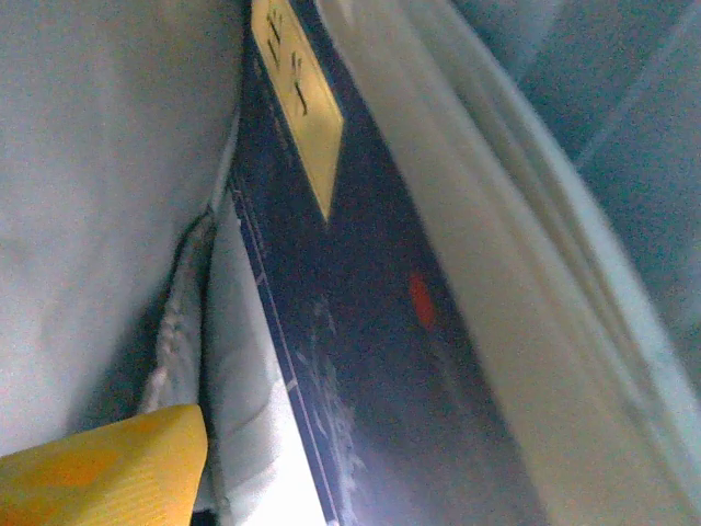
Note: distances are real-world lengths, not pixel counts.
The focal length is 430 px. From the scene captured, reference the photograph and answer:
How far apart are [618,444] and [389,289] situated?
0.185 ft

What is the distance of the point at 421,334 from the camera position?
0.316 ft

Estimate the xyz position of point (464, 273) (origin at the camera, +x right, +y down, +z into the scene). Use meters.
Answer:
(0.022, 0.001, 0.082)

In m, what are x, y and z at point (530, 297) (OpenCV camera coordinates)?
(0.030, 0.005, 0.071)

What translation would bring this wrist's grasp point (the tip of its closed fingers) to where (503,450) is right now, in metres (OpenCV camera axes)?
(0.027, -0.001, -0.014)

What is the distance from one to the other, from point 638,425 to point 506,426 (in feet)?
0.072

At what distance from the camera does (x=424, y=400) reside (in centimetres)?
9.8

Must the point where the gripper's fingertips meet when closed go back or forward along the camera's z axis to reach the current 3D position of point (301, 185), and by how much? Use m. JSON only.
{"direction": "forward", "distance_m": 0.053}

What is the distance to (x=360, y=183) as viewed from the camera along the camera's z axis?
0.364 ft

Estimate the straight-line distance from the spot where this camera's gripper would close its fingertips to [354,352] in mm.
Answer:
35

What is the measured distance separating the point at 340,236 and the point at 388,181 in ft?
0.101

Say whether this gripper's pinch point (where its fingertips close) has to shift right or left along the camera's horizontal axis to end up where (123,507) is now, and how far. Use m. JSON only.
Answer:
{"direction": "left", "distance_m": 0.035}

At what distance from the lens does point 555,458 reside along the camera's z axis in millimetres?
69

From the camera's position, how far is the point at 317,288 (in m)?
0.144

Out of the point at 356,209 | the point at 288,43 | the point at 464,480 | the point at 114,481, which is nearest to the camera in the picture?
the point at 114,481

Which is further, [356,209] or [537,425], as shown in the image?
[356,209]

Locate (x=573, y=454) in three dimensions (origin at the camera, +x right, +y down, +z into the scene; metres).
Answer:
(0.036, 0.030, 0.069)

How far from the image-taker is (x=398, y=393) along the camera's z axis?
0.108m

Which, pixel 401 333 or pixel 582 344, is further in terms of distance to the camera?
pixel 401 333

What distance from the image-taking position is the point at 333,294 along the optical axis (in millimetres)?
134

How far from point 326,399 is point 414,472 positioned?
0.159 feet

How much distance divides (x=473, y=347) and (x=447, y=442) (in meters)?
0.025

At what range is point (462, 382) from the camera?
0.283ft

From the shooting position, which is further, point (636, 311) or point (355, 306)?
point (355, 306)

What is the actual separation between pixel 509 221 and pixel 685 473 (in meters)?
0.043

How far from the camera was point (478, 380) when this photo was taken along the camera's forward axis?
82mm

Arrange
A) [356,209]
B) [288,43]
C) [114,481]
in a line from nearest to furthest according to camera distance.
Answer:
[114,481], [356,209], [288,43]
